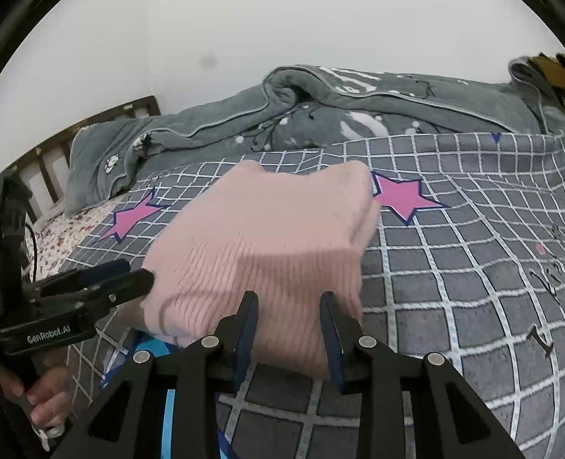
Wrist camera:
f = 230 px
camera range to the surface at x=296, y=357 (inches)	4.3
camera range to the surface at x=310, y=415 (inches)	3.7
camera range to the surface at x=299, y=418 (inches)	3.7
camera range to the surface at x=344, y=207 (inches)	7.3
